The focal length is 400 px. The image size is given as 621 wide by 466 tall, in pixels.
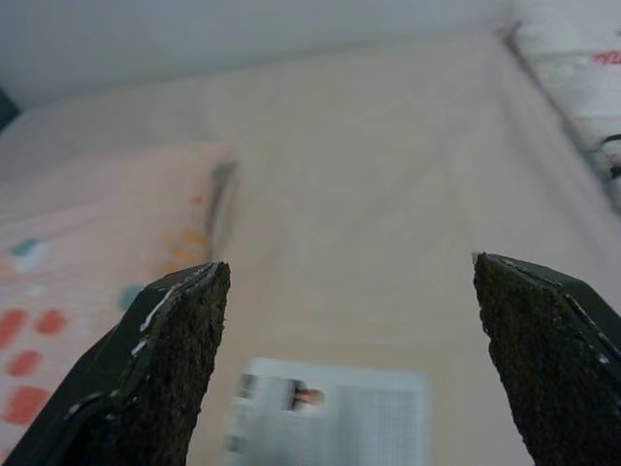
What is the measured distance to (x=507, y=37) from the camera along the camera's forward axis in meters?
0.72

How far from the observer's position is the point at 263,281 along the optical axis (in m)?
0.50

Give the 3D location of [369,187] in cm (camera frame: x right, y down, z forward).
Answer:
(8.0, -6.5, 56.4)

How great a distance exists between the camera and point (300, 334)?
0.44m

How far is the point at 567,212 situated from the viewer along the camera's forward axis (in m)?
0.47

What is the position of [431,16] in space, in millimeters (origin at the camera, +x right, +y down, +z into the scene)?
(246, -451, 819)

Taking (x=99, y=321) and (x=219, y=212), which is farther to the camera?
(x=219, y=212)

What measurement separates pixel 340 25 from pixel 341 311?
0.64m

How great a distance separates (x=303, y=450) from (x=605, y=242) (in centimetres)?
38.4

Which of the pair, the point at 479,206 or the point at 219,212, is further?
the point at 219,212

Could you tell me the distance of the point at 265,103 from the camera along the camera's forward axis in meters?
0.77

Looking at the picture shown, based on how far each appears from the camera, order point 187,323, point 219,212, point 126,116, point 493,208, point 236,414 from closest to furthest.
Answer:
point 187,323 < point 236,414 < point 493,208 < point 219,212 < point 126,116

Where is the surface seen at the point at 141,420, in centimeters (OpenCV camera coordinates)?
(-2.6, 2.8, 6.0)

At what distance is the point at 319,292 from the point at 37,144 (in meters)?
0.73

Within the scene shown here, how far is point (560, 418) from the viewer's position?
0.223ft

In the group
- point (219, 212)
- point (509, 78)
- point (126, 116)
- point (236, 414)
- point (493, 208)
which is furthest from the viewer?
point (126, 116)

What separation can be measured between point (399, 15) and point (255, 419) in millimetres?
798

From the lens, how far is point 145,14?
2.643 ft

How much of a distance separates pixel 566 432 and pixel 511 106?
0.65 metres

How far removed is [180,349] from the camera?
7.4 centimetres

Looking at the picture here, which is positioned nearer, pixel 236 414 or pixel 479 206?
pixel 236 414

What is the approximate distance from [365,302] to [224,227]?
0.23m

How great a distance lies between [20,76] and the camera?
2.912 ft
